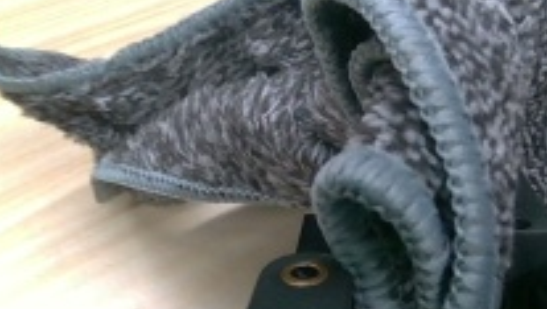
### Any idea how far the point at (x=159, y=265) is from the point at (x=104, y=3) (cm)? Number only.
13.4

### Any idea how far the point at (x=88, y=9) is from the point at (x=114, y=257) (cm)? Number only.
12.4

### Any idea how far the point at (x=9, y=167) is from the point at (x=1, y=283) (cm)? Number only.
4.5

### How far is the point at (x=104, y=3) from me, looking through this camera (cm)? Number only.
27.2

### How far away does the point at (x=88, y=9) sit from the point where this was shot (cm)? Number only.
27.1

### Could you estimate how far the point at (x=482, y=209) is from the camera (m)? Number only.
0.071

